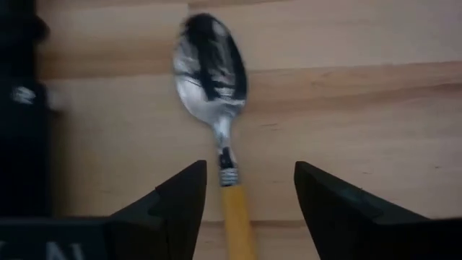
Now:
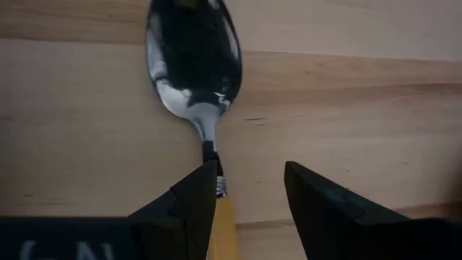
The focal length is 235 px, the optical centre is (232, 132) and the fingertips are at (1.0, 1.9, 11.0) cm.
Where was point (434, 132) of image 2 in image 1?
out of view
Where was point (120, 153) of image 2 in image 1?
[157, 154]
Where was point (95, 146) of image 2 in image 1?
[140, 148]
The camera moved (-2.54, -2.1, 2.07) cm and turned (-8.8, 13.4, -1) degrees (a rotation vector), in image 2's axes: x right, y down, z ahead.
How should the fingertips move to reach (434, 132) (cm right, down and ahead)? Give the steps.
In image 1: out of view, so can't triangulate
Depth by eye ~ 16.0 cm
Right of the camera ~ 14.0 cm
Down from the camera ~ 0.0 cm
From the fingertips = (right, down, depth) - fingertips = (14.0, 0.0, 16.0) - (1.0, 1.9, 11.0) = (13.0, -1.9, 5.0) cm
Between the fingers? no
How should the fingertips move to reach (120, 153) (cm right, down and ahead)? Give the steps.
In image 1: (157, 154)
Lens distortion: small
With the camera's turn undone = (157, 154) rotated by (8.8, -13.4, 1) degrees = (90, 116)
Disparity in y = 116 - 153 = -37 px
Pixels from centre = 116 - 132 = -16 px
Depth = (focal length * move down - pixels from centre * move ahead) / disparity = (235 * (-2.1) - (-16) * 2.07) / (-37) = (-493.5 - (-33.12)) / (-37) = -460.38 / (-37) = 12.4 cm
Right of the camera = (x - centre x) * depth / focal length = (120 - 232) * 12.4 / 235 = -5.9 cm
Down from the camera = (y - centre y) * depth / focal length = (153 - 132) * 12.4 / 235 = 1.1 cm
From the fingertips = (right, down, depth) - fingertips = (-5.9, 1.1, 12.4) - (1.0, 1.9, 11.0) = (-6.9, -0.8, 1.4) cm
Between the fingers? no
